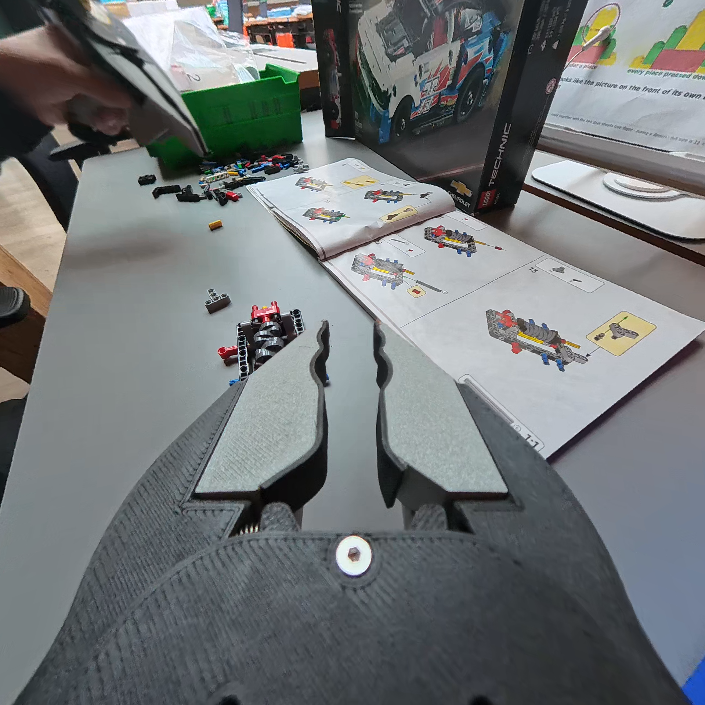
The Euclidean distance from the green bin at 244,110 to the open instruction booklet at 438,290 measures 52.7 centimetres.
For the green bin at 244,110 versus the open instruction booklet at 438,290, the deeper object is the green bin.
The real-world distance between the spot at pixel 641,440 and the spot at pixel 42,232 is approximately 313.0 centimetres.
Measured in 3D, the distance from the spot at pixel 490,404 to the spot at pixel 687,329 is 17.0 centimetres.
